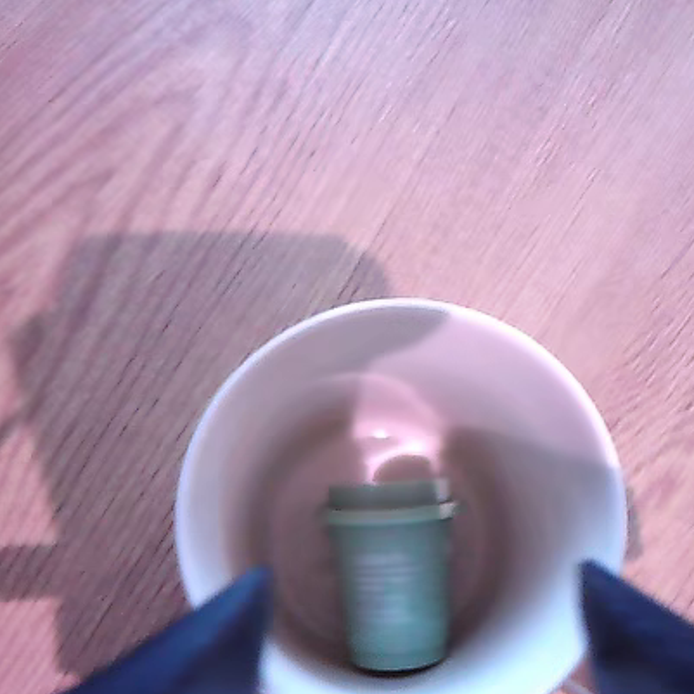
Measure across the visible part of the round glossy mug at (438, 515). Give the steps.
True size: about 8.2 cm
Opposite edges: (181, 575), (620, 474)
Size in the image = sqrt((620 - 181)^2 + (575 - 474)^2) = 450 px
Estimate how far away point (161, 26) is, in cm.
25.1
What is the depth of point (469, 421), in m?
0.18
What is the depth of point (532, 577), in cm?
17.4
